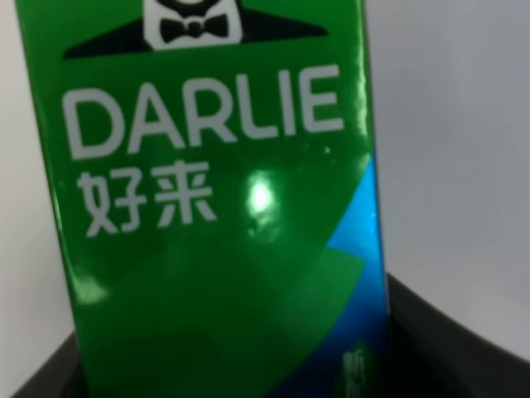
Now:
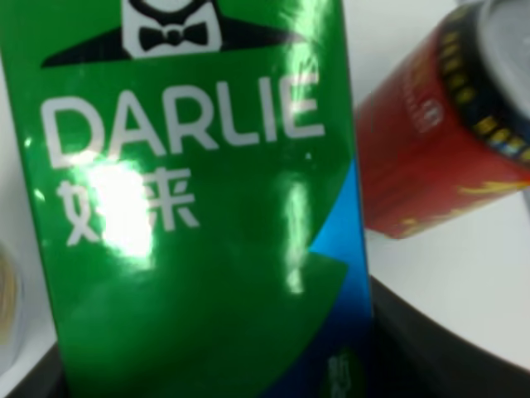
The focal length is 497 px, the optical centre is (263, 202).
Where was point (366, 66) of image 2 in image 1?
hidden
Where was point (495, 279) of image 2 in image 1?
hidden
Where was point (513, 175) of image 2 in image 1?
hidden
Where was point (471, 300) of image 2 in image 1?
hidden
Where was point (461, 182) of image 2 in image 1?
hidden
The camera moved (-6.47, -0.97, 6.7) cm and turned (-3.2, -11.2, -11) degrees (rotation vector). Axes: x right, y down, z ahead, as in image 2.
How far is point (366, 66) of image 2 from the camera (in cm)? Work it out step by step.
Same point in image 1: hidden, so can't triangulate
Estimated depth ~ 34.4 cm
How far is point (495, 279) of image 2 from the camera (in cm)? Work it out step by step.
Same point in image 1: hidden, so can't triangulate
Estimated depth ~ 31.7 cm
